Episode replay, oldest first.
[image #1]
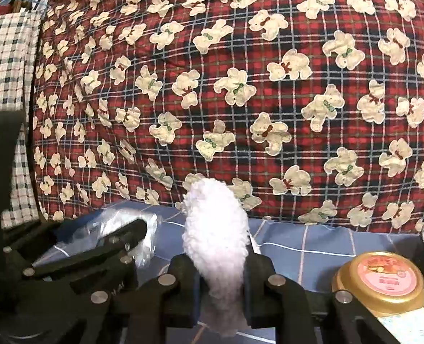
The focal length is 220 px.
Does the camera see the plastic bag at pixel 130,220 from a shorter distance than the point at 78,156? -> yes
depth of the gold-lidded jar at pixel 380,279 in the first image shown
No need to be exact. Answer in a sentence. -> The gold-lidded jar at pixel 380,279 in the first image shown lies at roughly 156 mm from the camera.
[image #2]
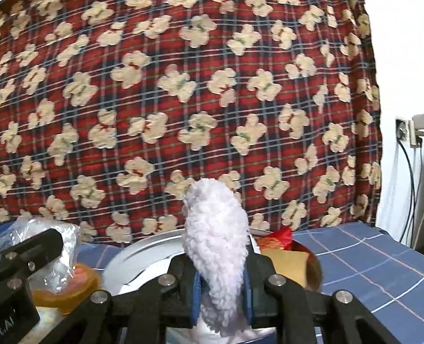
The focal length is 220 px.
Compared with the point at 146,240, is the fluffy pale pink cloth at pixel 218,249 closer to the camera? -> yes
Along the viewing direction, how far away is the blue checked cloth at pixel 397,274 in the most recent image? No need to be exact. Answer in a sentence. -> In camera coordinates, the blue checked cloth at pixel 397,274 in the most recent image has a depth of 242 mm.
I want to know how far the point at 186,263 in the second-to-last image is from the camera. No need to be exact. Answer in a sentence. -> Along the camera's viewing axis, the point at 186,263 in the second-to-last image is 88 mm out.
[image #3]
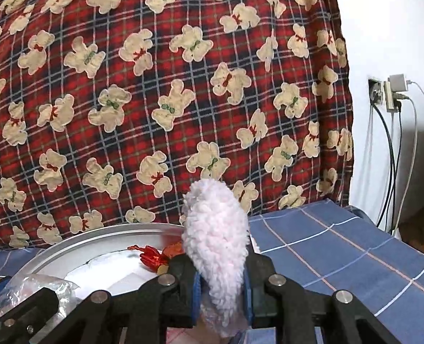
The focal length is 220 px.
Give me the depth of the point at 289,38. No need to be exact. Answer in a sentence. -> Along the camera's viewing axis, the point at 289,38 is 376 mm out.
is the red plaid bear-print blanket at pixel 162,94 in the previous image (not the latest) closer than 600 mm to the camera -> yes
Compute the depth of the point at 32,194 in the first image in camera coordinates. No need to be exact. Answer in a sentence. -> From the lens, the point at 32,194 in the first image is about 653 mm away.
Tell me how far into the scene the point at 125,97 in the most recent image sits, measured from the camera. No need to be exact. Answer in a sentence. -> The camera sees the point at 125,97 in the most recent image at a depth of 324 mm.
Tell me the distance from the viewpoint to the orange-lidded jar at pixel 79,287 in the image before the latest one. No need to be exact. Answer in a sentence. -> The estimated depth of the orange-lidded jar at pixel 79,287 in the image before the latest one from the camera is 203 mm.
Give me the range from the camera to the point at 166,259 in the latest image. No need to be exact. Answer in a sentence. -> The image puts the point at 166,259 in the latest image at a depth of 252 mm.
